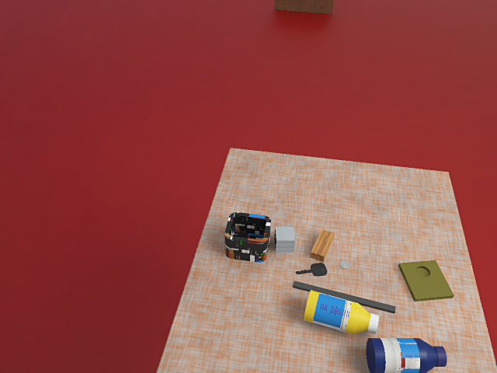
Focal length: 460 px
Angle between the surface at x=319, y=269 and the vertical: 89°
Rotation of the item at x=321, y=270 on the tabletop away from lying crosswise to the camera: 10°
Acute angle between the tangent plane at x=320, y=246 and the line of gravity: 90°
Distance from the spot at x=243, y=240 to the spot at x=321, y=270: 156 millimeters
